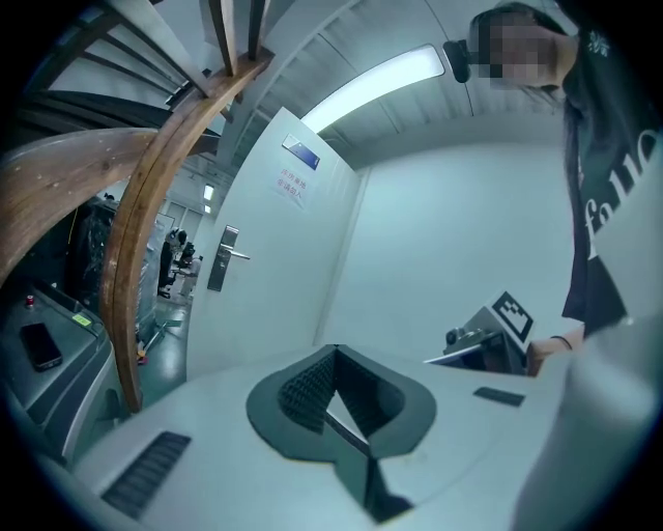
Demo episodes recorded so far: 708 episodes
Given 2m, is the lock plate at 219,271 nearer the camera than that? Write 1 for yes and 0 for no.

1

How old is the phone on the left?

I can't tell the phone's age from a photo.

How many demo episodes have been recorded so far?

708 episodes

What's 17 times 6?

It's 102

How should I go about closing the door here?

Grip the metal lever handle and swing the door gently, making sure nobody and nothing is in its path.

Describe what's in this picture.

A wide-angle view of an indoor workspace shows a white door standing open, curved wooden beams on the left, a dark angular gripper part at the bottom, and a person in a dark printed shirt on the right holding a device with a black-and-white marker.

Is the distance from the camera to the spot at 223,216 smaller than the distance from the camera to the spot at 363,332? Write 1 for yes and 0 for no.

1

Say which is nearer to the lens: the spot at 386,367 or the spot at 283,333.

spot at 386,367

